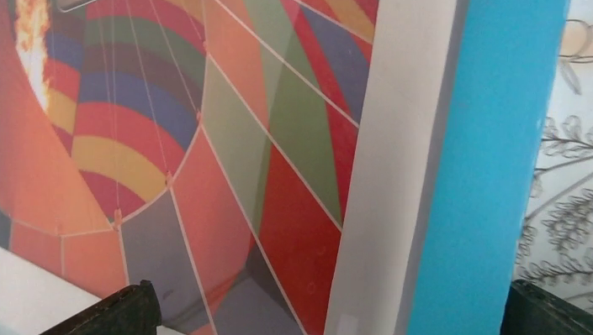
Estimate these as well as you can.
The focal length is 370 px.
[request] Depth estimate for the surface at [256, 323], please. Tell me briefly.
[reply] 124 millimeters.
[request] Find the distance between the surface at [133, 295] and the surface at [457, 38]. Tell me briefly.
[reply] Close to 104 millimeters.
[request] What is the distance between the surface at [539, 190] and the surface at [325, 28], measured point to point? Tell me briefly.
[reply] Approximately 76 millimeters.
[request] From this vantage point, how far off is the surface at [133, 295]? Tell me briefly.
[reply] 87 millimeters or so.
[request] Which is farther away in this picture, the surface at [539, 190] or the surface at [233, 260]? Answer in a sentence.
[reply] That would be the surface at [233, 260].
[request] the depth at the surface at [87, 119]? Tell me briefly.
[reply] 156 millimeters.
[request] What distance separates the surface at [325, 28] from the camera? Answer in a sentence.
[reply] That's 112 millimeters.
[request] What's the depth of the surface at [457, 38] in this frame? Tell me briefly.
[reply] About 95 millimeters.
